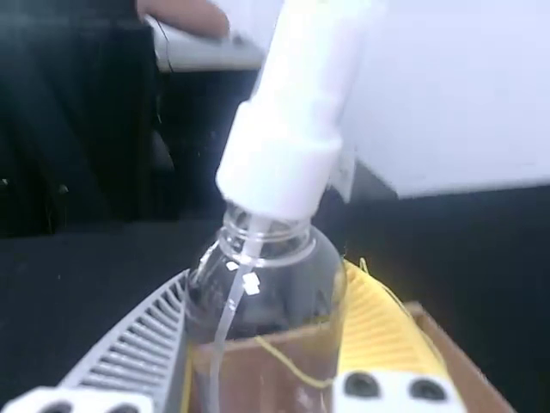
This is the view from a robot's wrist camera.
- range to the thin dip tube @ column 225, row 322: 3.6 in.
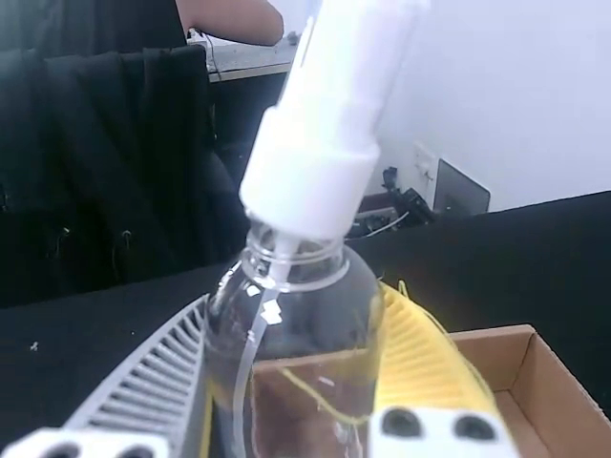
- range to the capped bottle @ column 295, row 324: 3.6 in.
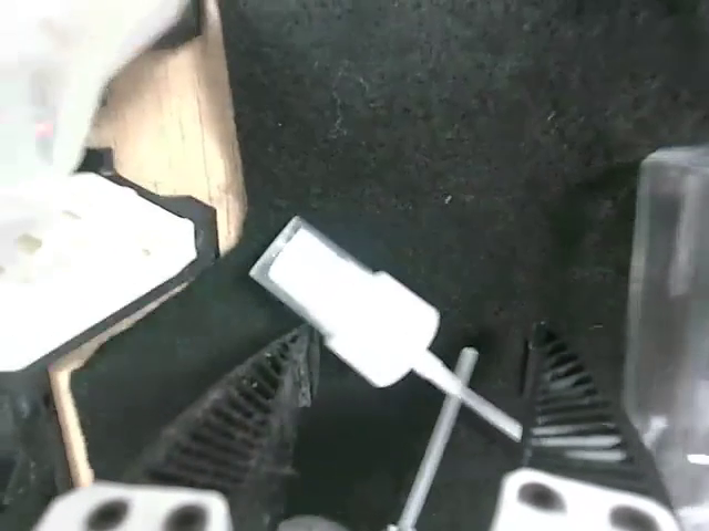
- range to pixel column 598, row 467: 3.2 in.
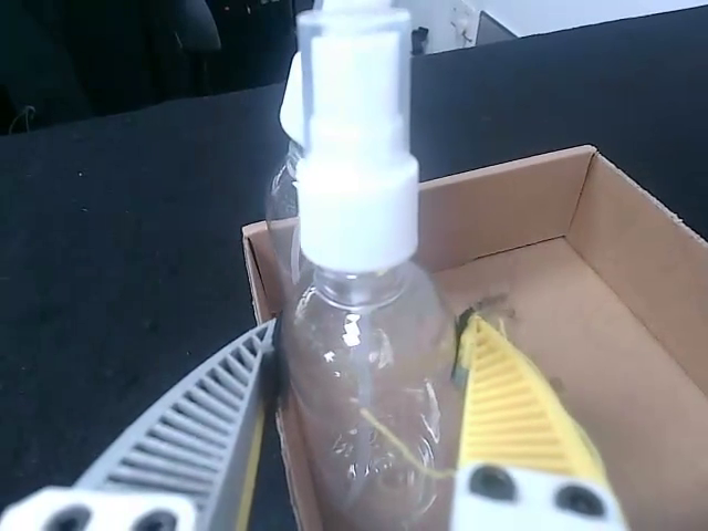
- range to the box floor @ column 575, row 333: 9.0 in.
